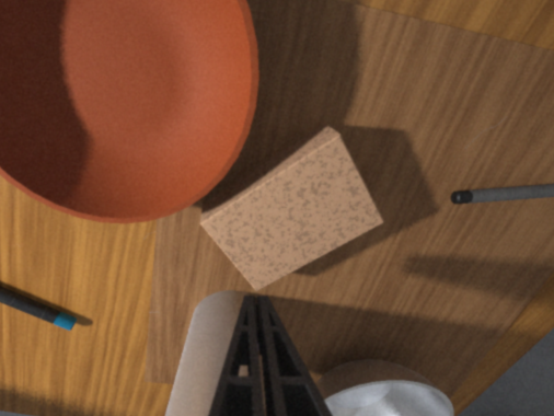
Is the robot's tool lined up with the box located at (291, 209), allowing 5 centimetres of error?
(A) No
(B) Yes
(B)

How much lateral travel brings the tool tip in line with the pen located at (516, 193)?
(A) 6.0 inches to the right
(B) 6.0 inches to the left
(A)

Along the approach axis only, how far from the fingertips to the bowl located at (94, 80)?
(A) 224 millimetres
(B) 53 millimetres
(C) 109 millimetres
(B)

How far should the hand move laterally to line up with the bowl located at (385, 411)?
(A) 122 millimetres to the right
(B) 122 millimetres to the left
(A)

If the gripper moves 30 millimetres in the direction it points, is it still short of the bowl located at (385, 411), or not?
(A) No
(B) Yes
(B)

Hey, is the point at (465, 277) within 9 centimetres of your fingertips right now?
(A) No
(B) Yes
(A)

